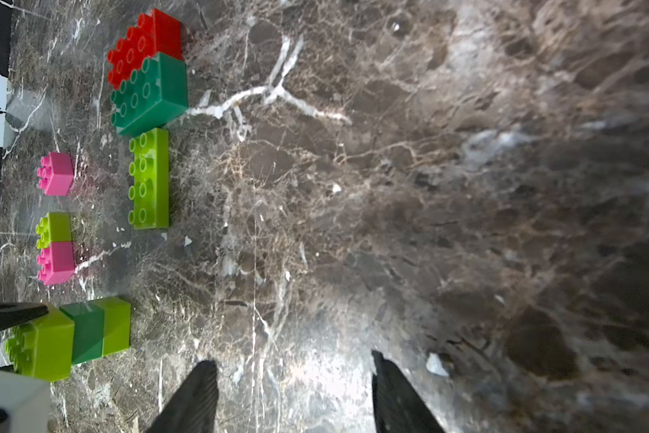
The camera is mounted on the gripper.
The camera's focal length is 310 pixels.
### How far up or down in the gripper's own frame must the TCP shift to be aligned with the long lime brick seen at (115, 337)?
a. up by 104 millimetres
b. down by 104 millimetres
b.

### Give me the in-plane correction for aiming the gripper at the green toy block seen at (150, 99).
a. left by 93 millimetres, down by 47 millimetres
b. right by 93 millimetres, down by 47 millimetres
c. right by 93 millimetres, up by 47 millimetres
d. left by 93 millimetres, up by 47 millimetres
d.

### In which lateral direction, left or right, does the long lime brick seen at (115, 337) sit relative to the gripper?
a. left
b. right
a.

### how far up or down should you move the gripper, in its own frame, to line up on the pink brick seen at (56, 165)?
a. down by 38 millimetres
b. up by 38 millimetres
a.

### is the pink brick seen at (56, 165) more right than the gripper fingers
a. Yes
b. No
b.

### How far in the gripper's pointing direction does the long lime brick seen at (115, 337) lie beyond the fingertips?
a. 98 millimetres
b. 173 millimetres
a.

